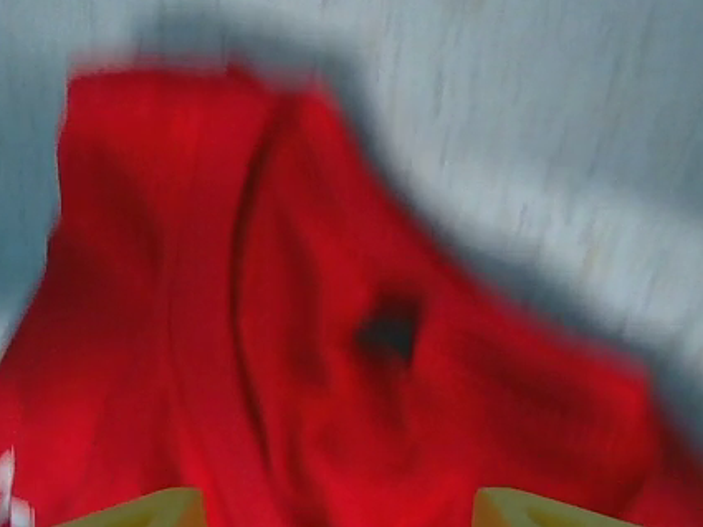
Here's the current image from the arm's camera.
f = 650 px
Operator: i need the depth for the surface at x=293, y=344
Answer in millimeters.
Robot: 183 mm
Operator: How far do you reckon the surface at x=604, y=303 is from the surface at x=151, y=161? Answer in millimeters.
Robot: 132 mm
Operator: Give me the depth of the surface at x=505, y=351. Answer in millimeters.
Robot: 159 mm
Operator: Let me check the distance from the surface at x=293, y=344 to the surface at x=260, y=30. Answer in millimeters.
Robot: 97 mm
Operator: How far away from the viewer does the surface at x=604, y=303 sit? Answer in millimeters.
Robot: 159 mm
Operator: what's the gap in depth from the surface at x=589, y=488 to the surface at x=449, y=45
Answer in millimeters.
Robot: 25 mm
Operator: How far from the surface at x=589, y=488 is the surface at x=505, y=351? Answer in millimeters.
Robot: 37 mm
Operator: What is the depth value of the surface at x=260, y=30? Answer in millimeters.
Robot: 201 mm
